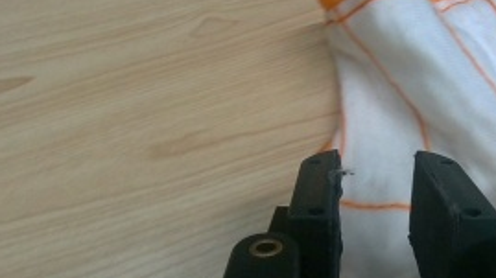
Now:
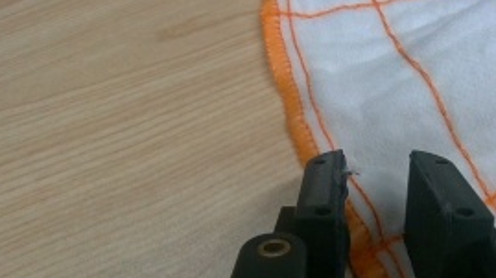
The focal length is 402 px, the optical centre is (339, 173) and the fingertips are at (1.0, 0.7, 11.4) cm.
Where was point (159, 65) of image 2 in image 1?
[149, 189]
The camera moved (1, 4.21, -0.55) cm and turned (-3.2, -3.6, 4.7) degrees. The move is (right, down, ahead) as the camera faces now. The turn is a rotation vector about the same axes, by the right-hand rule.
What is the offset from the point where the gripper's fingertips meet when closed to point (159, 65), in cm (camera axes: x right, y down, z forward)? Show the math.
Same point in image 1: (149, 189)
Lens distortion: small
Corrected for the turn = (149, 189) rotated by (3.2, 3.6, -4.7) degrees = (180, 180)
Disparity in y = 180 − 65 = 115 px
Pixels from centre = 180 − 173 = 7 px
Depth = (focal length × move down − pixels from centre × move ahead) ÷ disparity = (402 × 4.21 − 7 × (-0.55)) ÷ 115 = (1692.42 − (-3.85)) ÷ 115 = 1696.27 ÷ 115 = 14.8 cm
Right of the camera = (x − centre x) × depth ÷ focal length = (159 − 339) × 14.8 ÷ 402 = -6.6 cm
Down from the camera = (y − centre y) × depth ÷ focal length = (65 − 173) × 14.8 ÷ 402 = -4.0 cm
From the fingertips = (right, down, depth) − fingertips = (-6.6, -4.0, 14.8) − (1.0, 0.7, 11.4) = (-7.6, -4.7, 3.4) cm
Between the fingers? no
